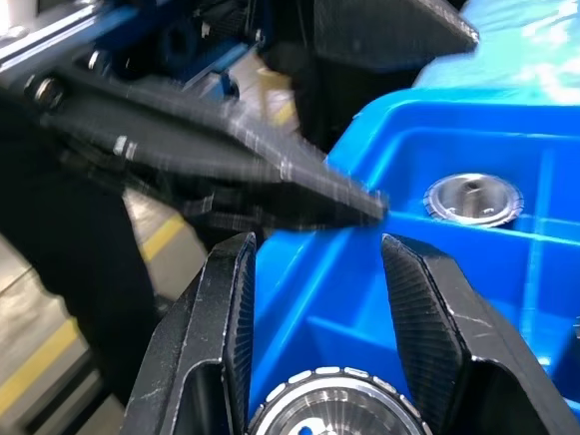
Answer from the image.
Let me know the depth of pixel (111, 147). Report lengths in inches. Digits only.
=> 3.1
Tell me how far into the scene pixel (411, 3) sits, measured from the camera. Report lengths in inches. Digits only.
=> 3.9
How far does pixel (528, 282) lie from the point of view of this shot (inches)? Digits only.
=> 4.8
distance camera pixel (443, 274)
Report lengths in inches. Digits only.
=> 3.0
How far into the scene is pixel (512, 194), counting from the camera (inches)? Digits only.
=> 6.2
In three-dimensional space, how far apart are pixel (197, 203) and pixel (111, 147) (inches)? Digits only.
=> 0.8
